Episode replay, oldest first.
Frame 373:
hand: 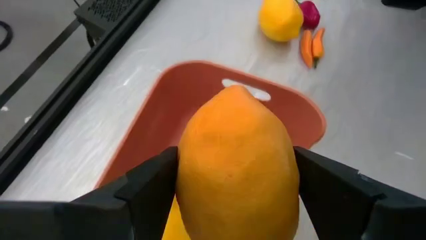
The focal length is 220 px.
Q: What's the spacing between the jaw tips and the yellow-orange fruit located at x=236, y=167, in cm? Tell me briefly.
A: Approximately 3.1 cm.
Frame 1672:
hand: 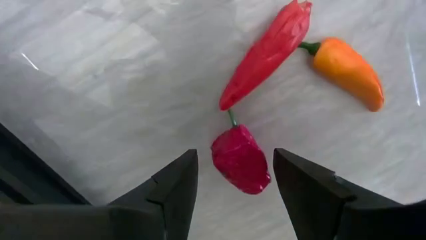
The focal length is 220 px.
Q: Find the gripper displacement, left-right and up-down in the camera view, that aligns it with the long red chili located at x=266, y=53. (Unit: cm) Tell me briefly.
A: Shift it 1.1 cm right and 5.2 cm up.
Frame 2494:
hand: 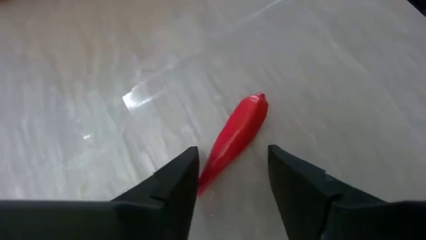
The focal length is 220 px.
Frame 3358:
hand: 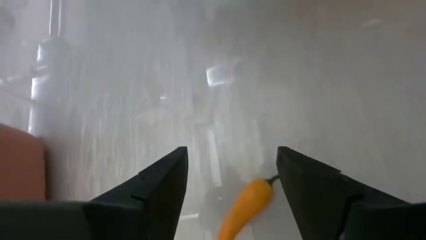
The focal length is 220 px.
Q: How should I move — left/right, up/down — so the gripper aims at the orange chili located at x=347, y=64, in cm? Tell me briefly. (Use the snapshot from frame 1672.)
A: Correction is 4.8 cm right and 4.7 cm up.
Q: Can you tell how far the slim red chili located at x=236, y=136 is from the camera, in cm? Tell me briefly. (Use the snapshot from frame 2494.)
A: I'd say 9.5 cm.
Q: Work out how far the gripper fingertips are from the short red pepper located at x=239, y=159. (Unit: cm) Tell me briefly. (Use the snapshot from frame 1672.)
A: Estimated at 0.9 cm.
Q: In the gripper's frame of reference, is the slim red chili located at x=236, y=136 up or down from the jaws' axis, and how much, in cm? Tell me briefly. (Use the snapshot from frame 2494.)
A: Should be 1.7 cm up.
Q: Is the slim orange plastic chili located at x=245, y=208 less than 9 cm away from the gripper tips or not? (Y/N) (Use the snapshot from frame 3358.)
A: Y
